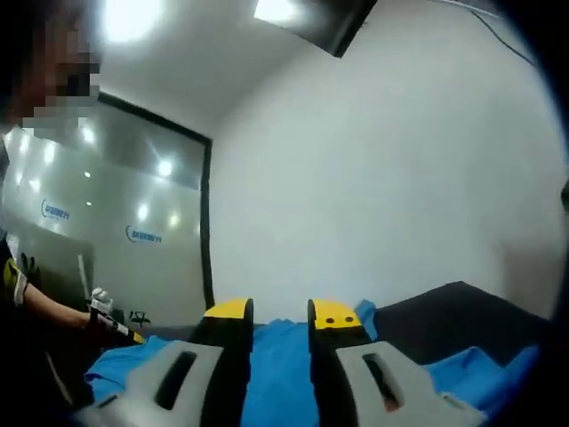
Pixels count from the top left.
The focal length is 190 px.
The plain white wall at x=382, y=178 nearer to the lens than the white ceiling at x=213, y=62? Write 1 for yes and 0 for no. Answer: 1
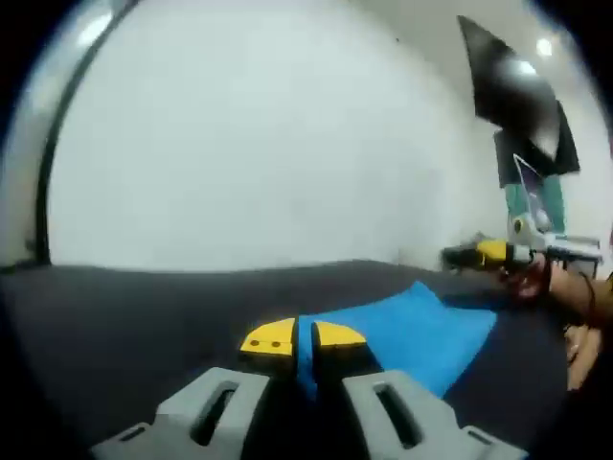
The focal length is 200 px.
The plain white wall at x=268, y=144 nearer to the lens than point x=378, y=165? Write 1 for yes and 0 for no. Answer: 1
